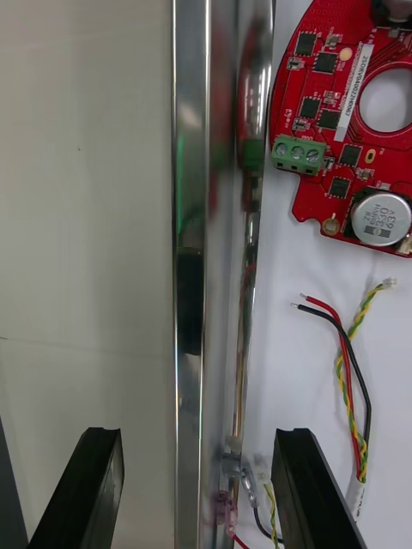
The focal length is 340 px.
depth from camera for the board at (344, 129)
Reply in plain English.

Approximately 0.110 m.

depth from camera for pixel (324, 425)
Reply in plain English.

Approximately 0.152 m.

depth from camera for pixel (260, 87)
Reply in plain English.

Approximately 0.107 m.

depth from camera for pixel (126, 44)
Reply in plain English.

Approximately 0.121 m.

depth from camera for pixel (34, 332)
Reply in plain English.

Approximately 0.168 m.

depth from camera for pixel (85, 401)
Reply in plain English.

Approximately 0.177 m.

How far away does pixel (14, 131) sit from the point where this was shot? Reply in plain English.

I'd estimate 0.138 m.

